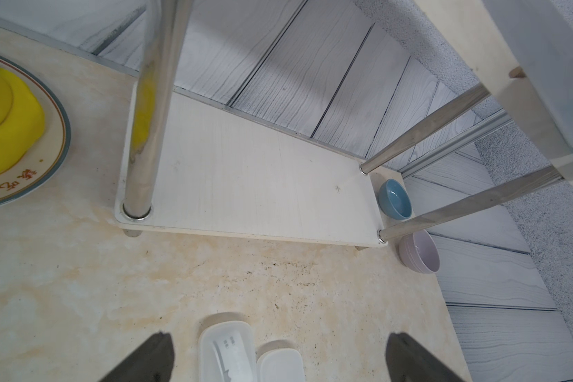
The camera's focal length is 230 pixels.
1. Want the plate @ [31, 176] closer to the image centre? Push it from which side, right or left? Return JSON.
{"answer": "left"}
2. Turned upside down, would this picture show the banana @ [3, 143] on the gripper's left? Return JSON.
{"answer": "no"}
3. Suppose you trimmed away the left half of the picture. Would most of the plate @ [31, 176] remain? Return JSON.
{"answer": "no"}
